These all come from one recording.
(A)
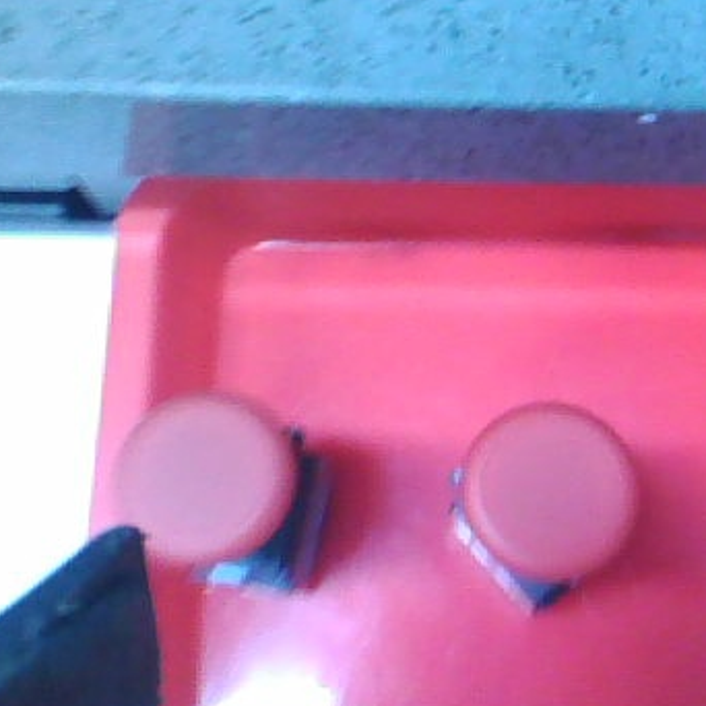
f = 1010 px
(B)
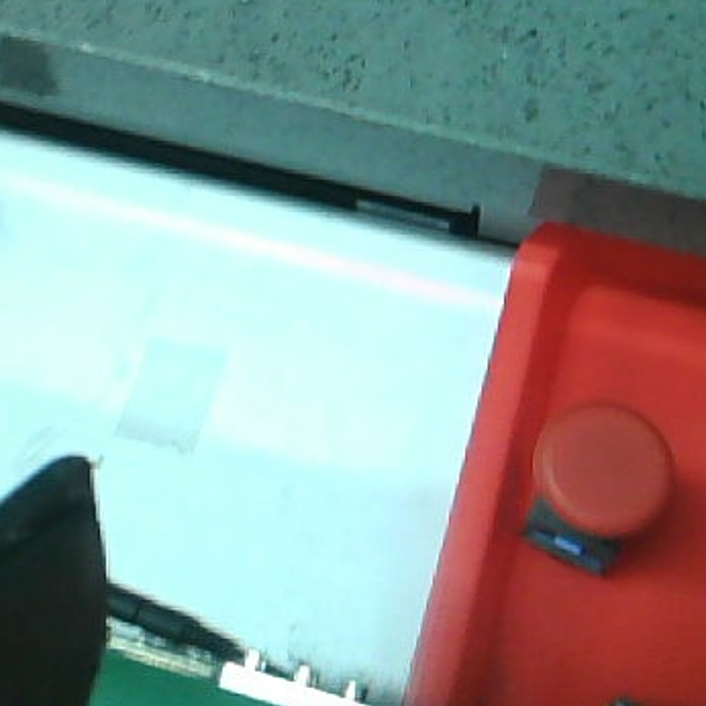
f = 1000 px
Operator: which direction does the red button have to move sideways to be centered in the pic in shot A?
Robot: right
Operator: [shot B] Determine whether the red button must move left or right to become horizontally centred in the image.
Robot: left
